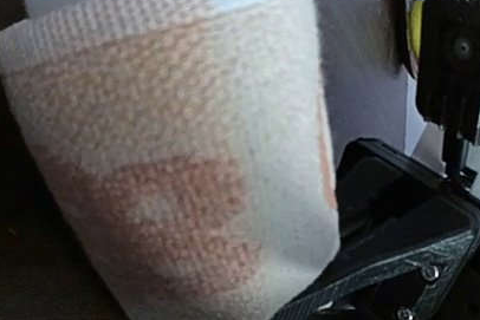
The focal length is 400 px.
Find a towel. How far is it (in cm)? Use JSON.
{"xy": [160, 74], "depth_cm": 5.4}
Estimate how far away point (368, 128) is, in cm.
34.4
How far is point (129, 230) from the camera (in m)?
0.069
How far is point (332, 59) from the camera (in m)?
0.254
